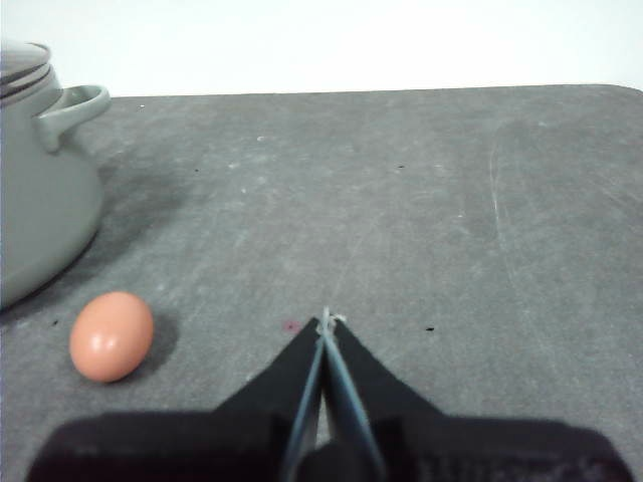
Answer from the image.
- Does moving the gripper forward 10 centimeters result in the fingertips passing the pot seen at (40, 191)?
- nope
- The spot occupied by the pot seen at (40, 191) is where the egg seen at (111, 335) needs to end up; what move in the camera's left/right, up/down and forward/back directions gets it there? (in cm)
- left 7 centimeters, up 8 centimeters, forward 5 centimeters
